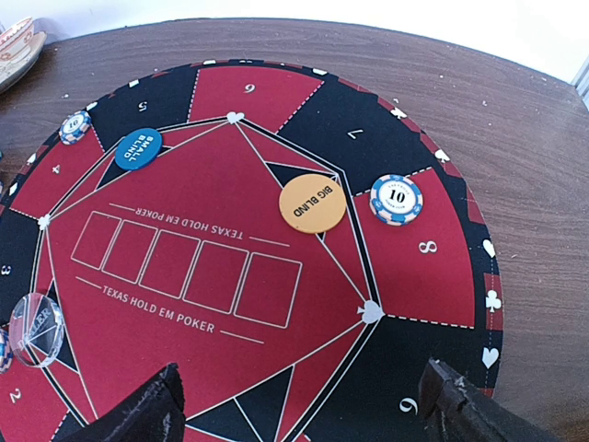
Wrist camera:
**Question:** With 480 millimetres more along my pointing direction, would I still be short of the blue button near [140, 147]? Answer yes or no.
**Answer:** No.

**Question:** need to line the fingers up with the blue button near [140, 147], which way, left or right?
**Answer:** The answer is left.

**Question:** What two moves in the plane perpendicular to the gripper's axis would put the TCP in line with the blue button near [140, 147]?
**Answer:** Go 147 millimetres left and 44 millimetres up.

